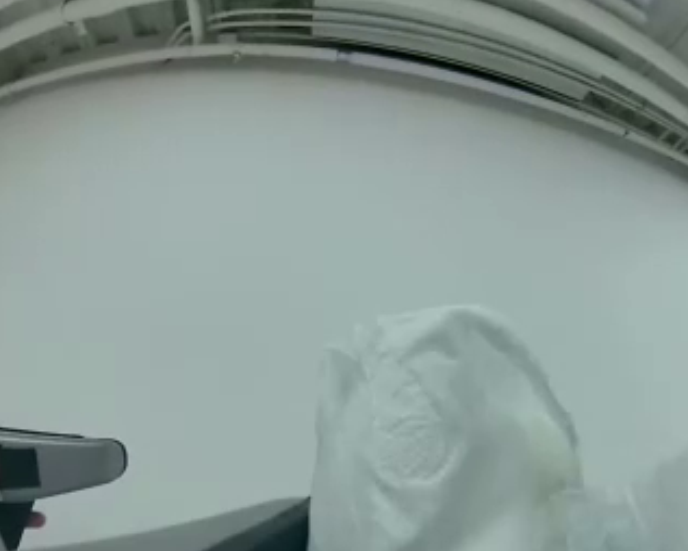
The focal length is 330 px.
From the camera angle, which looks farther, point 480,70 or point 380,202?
point 480,70

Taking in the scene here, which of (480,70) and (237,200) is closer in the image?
(237,200)

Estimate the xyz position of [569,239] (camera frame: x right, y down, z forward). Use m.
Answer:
(0.753, -0.153, 0.954)

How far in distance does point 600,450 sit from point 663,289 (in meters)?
0.753

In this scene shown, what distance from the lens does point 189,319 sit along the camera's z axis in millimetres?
778

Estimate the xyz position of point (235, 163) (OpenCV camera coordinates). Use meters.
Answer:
(-0.333, -0.340, 1.020)

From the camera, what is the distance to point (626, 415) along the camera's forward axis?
0.662 metres

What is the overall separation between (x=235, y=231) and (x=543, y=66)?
1.371 m

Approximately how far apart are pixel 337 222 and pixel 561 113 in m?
1.145

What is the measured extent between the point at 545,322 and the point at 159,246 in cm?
107.8

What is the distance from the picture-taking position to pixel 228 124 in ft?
3.645

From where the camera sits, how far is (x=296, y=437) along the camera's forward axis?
651 mm

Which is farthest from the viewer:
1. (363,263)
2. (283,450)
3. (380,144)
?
(380,144)

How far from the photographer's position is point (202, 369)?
2.367ft

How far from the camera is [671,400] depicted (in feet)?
2.226

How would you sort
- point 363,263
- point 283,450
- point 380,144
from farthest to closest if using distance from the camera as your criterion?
point 380,144
point 363,263
point 283,450

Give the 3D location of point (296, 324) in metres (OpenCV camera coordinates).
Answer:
(-0.113, 0.112, 0.777)

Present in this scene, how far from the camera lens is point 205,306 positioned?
0.796 m

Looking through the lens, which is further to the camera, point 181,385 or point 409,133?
point 409,133

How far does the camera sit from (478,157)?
110.0 cm

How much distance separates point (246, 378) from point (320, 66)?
122.5 cm

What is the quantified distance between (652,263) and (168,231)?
5.478 ft

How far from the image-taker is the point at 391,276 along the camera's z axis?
0.846 m
